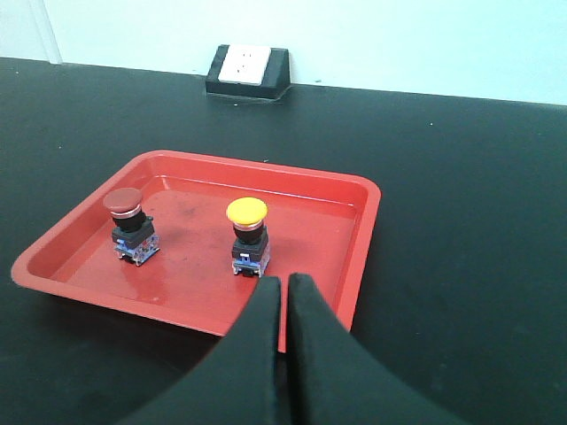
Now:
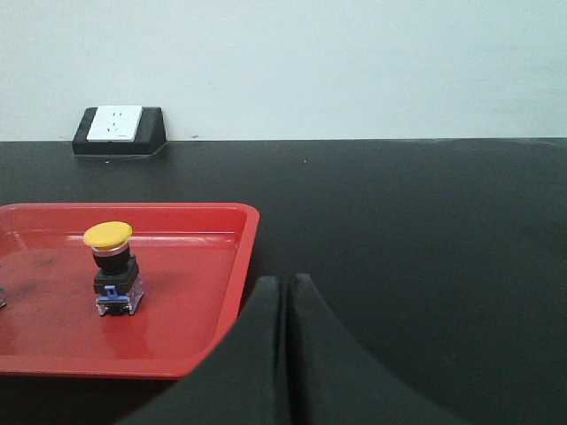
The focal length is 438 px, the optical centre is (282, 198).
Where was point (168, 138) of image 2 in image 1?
[292, 81]
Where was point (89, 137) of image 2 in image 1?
[220, 77]
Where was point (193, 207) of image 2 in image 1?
[317, 175]
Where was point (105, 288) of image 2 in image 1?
[241, 255]
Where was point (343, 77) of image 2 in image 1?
[490, 29]
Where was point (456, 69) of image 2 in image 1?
out of view
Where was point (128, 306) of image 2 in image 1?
[258, 271]
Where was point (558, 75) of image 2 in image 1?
out of view
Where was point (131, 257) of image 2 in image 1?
[263, 229]
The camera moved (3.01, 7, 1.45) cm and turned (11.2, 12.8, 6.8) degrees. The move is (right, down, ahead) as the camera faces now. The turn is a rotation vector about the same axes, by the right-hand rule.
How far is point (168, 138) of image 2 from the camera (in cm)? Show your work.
Same point in image 1: (292, 81)
Lens distortion: small
Corrected for the turn = (292, 81) rotated by (-11.2, -12.8, -6.8) degrees = (185, 173)
Parallax in y = 173 - 138 = 35 px
Pixels from centre = 173 - 198 = -25 px
Depth = (focal length × move down - pixels from centre × move ahead) / parallax = (438 × 7 - (-25) × 1.45) / 35 = (3066 - (-36.25)) / 35 = 3102.25 / 35 = 88.6 cm
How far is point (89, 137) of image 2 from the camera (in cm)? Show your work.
Same point in image 1: (220, 77)
Lens distortion: small
Corrected for the turn = (220, 77) rotated by (-11.2, -12.8, -6.8) degrees = (109, 175)
Parallax in y = 175 - 137 = 38 px
Pixels from centre = 175 - 198 = -23 px
Depth = (focal length × move down - pixels from centre × move ahead) / parallax = (438 × 7 - (-23) × 1.45) / 38 = (3066 - (-33.35)) / 38 = 3099.35 / 38 = 81.6 cm
